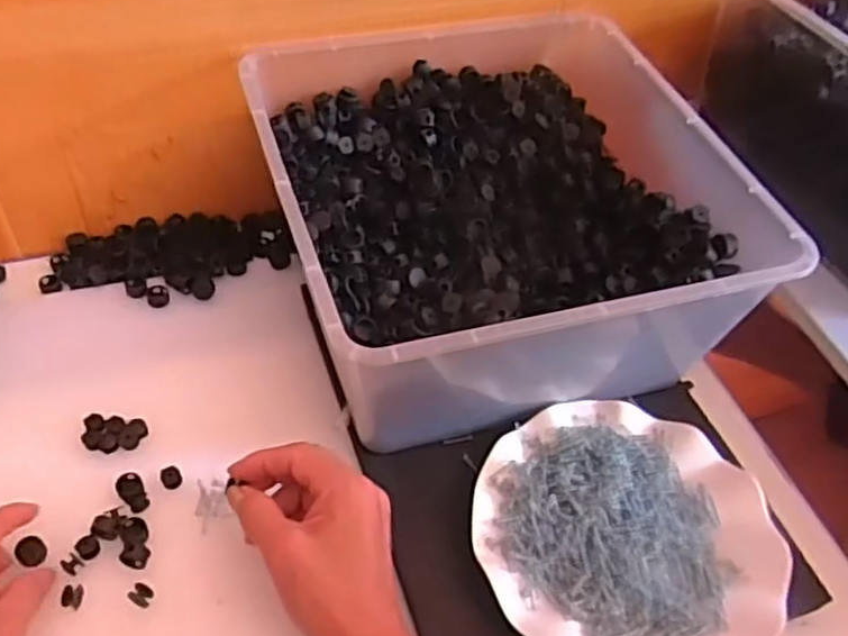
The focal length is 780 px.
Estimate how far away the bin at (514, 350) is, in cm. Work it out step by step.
Edges: (331, 354), (814, 241)
True span ≈ 35.7 cm
Span in pixels = sqrt((814 - 331)^2 + (354 - 241)^2) = 496 px
Depth = focal length * true span / span in pixels = 780 * 35.7 / 496 = 56.1 cm
